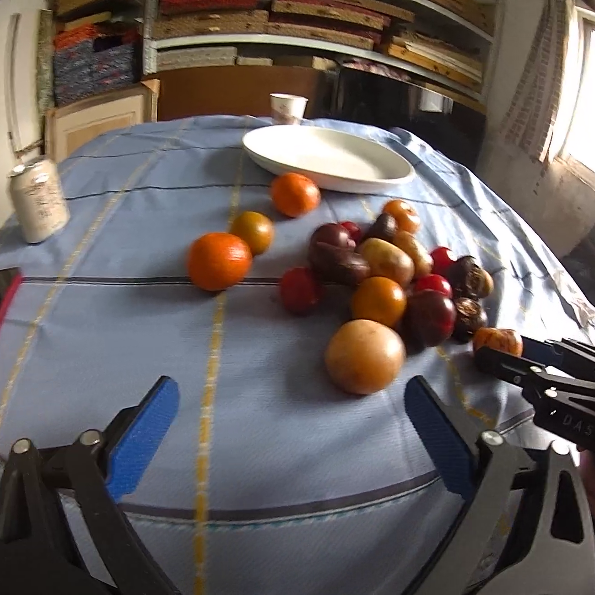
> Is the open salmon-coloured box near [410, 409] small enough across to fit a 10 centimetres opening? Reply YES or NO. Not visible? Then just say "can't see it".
can't see it
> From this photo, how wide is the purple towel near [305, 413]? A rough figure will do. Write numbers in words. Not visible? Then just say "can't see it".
can't see it
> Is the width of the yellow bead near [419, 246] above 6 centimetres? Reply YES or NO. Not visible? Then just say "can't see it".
can't see it
